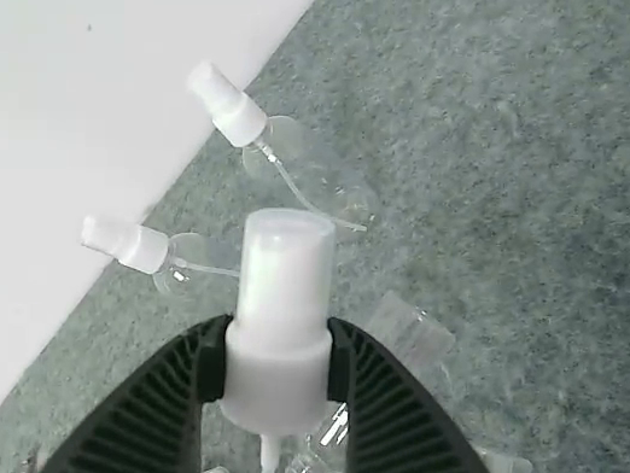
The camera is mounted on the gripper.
### distance camera the point at 403,472
The point at 403,472 lies at roughly 3.4 in from the camera.

### Which object has the greater depth, the point at 3,64 or the point at 39,321?
Depth comparison of the point at 3,64 and the point at 39,321: the farther is the point at 39,321.

### Give me the depth of the point at 325,36.
Relative to the camera, the point at 325,36 sits at a depth of 17.6 in.

